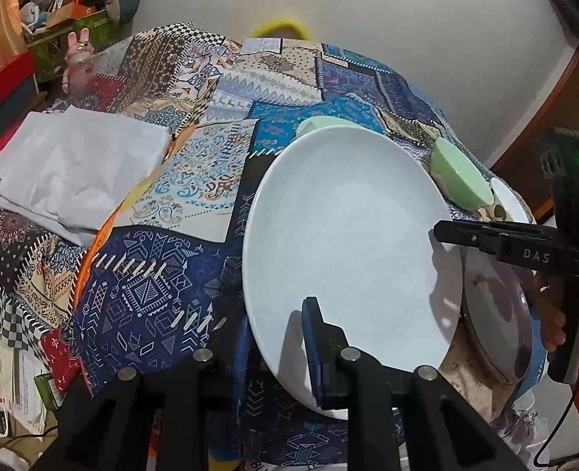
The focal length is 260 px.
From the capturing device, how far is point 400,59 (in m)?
1.227

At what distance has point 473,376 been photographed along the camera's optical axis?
6.80 inches

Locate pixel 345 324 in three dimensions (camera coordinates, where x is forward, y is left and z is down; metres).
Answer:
(0.141, -0.033, 0.052)

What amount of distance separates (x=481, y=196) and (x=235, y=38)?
144.8 centimetres

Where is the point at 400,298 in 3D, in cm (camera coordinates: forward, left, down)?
(16.9, -8.1, 4.5)

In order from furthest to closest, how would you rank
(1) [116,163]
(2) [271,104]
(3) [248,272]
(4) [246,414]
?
(2) [271,104], (1) [116,163], (4) [246,414], (3) [248,272]

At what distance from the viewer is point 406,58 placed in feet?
3.995

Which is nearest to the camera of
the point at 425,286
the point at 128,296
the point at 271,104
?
the point at 128,296

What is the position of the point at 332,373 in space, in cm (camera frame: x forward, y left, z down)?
(7.2, -1.4, 4.4)

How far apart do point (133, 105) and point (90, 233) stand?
1.139 ft

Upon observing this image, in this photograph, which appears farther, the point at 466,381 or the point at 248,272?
the point at 466,381

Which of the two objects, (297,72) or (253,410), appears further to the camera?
(297,72)

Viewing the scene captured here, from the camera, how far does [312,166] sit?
0.145 m

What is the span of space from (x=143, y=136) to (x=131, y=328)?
0.396m

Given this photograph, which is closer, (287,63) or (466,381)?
(466,381)

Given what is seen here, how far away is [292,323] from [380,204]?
0.360 feet

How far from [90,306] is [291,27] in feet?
5.070

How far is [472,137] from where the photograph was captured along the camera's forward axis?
1.702m

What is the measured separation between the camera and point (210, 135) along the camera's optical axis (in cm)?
35.9

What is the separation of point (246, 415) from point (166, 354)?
0.069 m

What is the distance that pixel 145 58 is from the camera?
1.747ft

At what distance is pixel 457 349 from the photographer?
0.620 ft

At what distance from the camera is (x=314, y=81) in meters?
0.588
